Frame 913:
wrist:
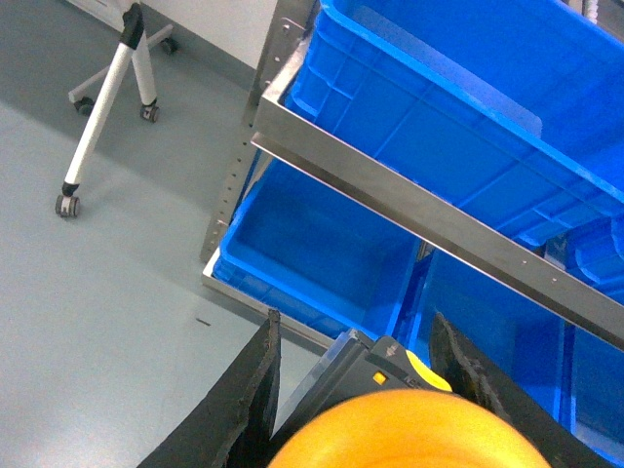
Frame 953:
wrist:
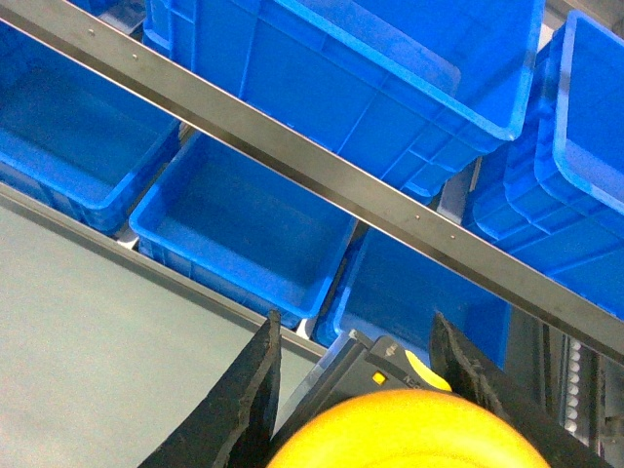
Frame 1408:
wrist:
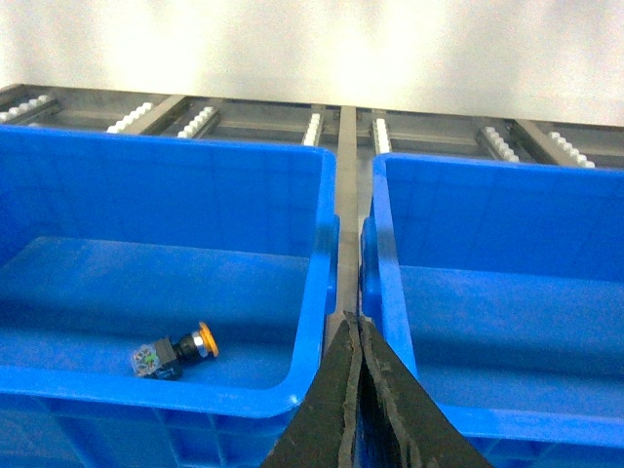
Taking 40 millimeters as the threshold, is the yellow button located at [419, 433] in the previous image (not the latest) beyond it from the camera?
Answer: yes
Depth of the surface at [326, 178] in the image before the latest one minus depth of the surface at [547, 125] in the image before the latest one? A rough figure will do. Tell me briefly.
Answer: 86 millimeters, approximately.
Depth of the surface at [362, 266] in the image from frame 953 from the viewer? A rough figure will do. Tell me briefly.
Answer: 1057 millimeters from the camera.
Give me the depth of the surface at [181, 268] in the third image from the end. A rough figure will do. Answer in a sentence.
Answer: It's roughly 1135 millimeters from the lens.
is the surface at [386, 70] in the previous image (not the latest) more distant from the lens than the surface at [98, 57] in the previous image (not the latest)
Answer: no
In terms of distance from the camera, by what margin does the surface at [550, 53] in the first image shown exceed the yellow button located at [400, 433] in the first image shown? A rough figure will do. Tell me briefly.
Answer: By about 554 millimeters.
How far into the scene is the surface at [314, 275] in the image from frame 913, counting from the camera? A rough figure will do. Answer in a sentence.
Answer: The camera is 1015 millimeters from the surface at [314, 275] in the image from frame 913.
